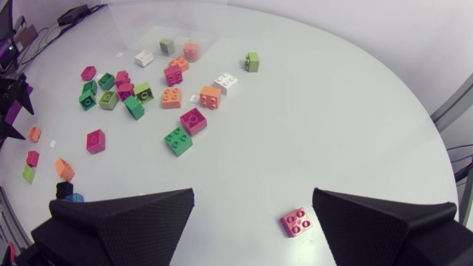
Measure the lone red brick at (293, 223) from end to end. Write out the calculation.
Actual span ≈ 3.5 cm
Opposite edges: (283, 229), (307, 216)
Span in the image = √((307 - 283)² + (229 - 216)²) = 27 px
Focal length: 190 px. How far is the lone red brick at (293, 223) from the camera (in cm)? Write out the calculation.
Distance from the camera = focal length × actual span / span in the image = 190 × 3.5 / 27 = 24.6 cm
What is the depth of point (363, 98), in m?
0.41
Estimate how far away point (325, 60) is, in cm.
45.5
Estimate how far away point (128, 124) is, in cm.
29.0
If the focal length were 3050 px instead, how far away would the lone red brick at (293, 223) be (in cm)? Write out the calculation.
Distance from the camera = focal length × actual span / span in the image = 3050 × 3.5 / 27 = 395.4 cm
